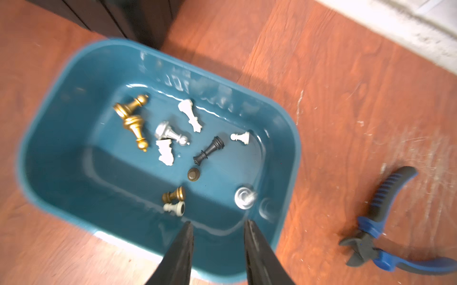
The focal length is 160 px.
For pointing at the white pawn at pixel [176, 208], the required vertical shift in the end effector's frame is down.
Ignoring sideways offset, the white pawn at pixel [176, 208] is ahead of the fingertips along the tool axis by 7.7 cm.
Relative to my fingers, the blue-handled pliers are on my right.
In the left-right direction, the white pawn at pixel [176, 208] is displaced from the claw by 5.5 cm to the left.
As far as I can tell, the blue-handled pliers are 19.7 cm from the camera.
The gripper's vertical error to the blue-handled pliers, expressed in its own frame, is 10.3 cm down.
